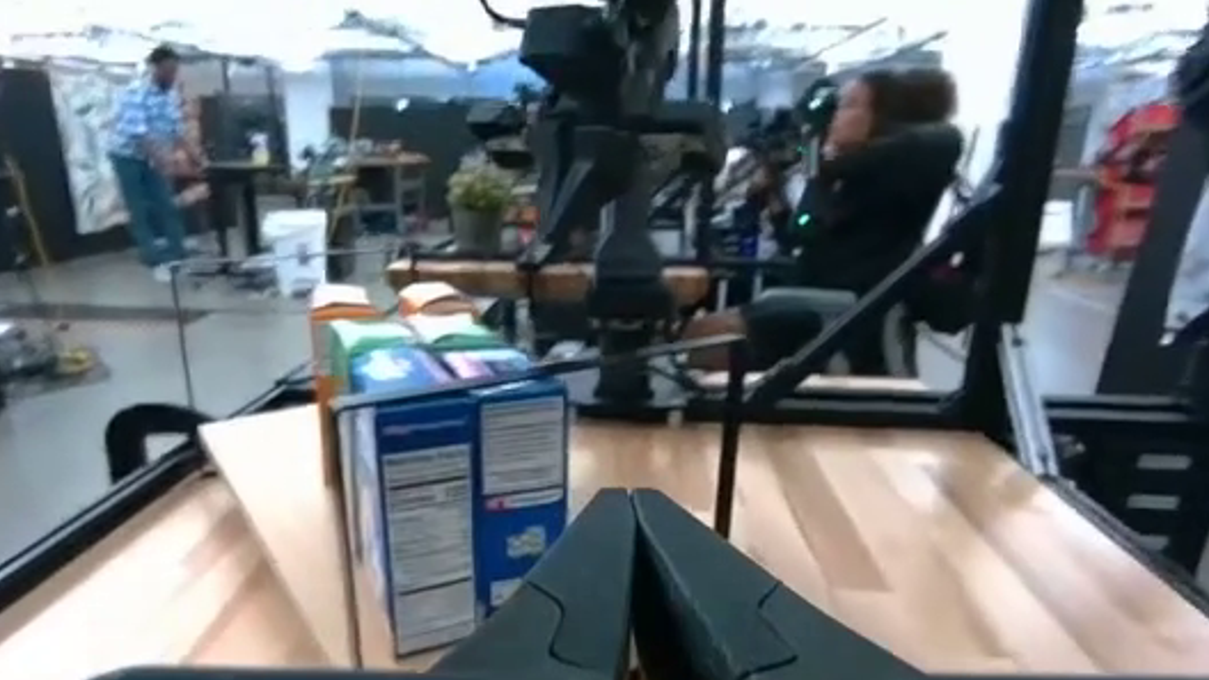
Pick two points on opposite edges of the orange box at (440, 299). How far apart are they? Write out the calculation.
True size ≈ 4.8 cm
Endpoints: (399, 299), (468, 299)
Apparent size = 468 - 399 = 69 px
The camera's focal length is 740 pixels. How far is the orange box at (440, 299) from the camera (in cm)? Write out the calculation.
Distance from the camera = focal length * true size / apparent size = 740 * 4.8 / 69 = 51.5 cm
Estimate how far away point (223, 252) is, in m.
5.335
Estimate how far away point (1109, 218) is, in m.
4.747
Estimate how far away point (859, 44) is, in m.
4.234
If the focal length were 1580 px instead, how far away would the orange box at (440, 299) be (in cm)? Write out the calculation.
Distance from the camera = focal length * true size / apparent size = 1580 * 4.8 / 69 = 109.9 cm
